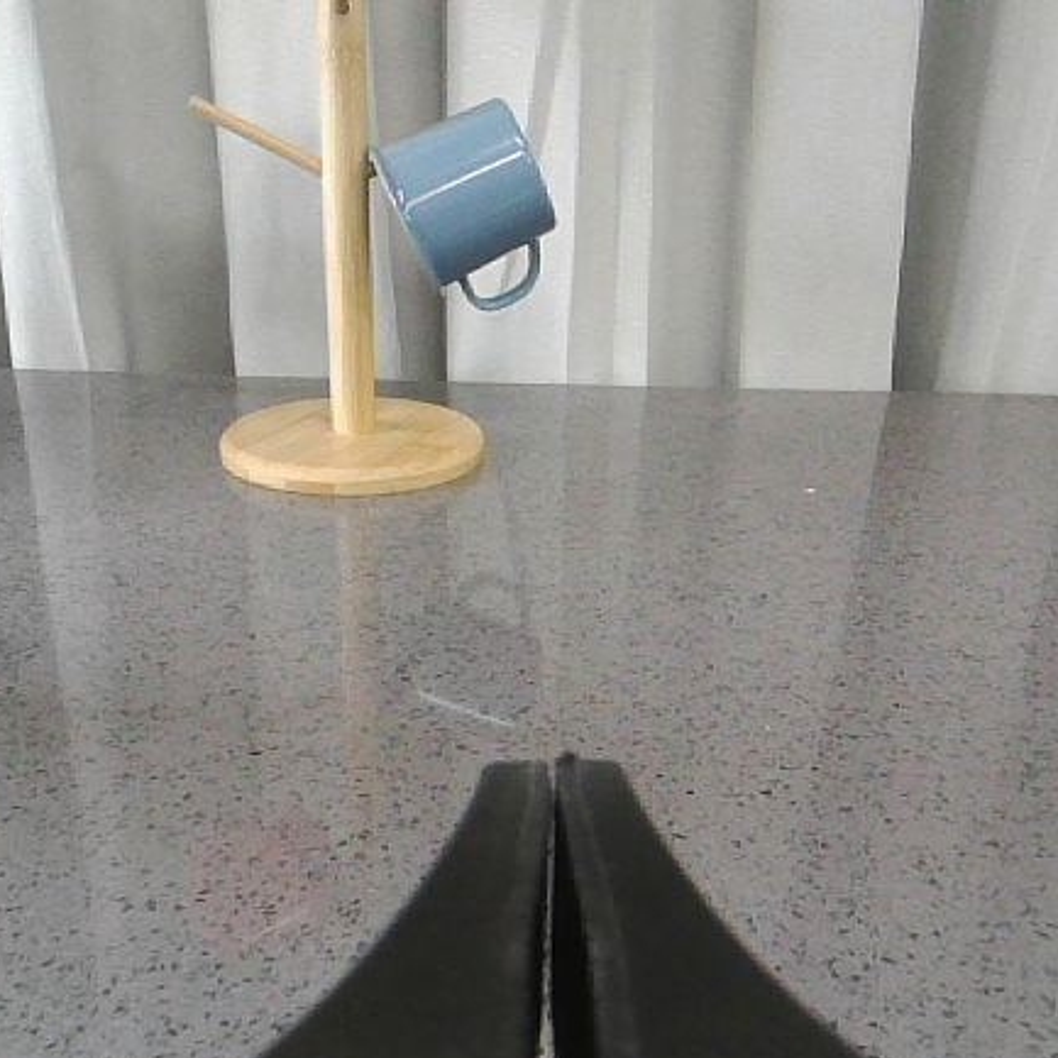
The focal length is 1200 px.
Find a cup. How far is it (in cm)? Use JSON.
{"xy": [465, 184], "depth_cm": 55.6}
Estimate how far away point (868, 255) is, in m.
0.73
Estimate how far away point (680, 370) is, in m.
0.78
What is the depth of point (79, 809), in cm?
32.3
